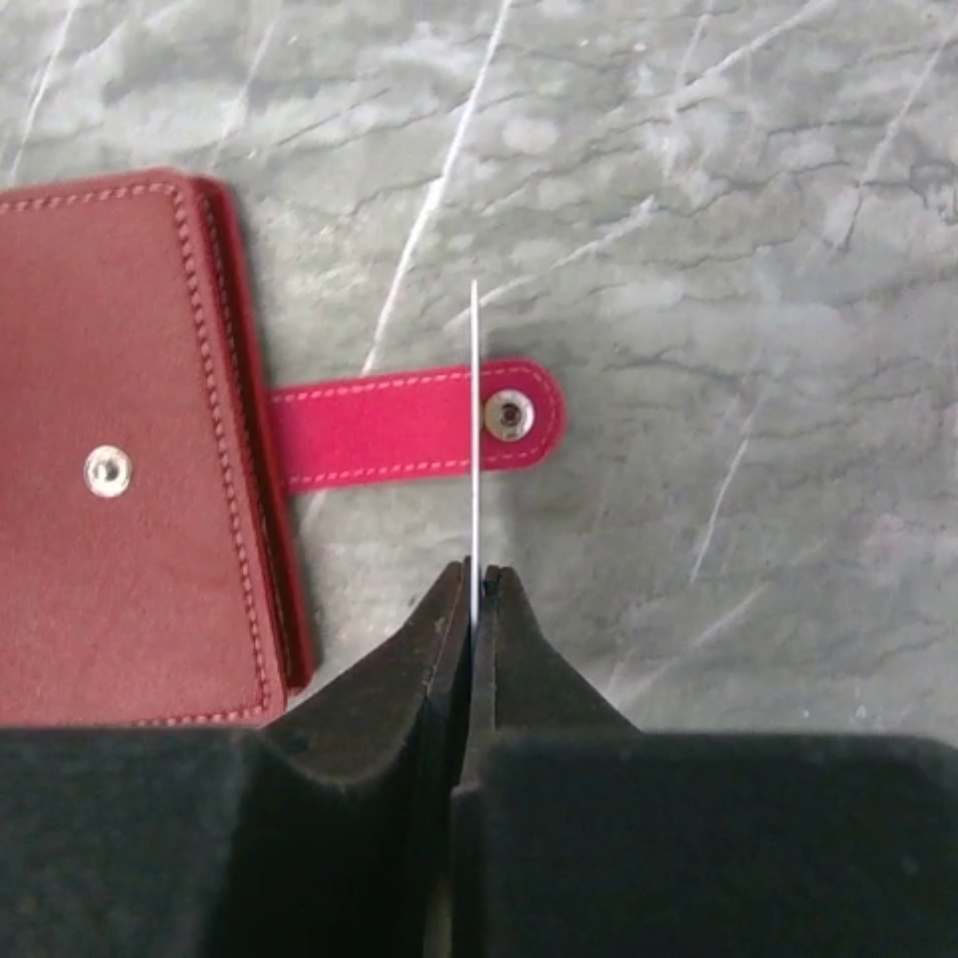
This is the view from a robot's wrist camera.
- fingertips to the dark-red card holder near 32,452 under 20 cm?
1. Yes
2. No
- 1.
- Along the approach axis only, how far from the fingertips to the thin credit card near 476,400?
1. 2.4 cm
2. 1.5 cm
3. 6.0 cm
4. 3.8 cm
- 4.
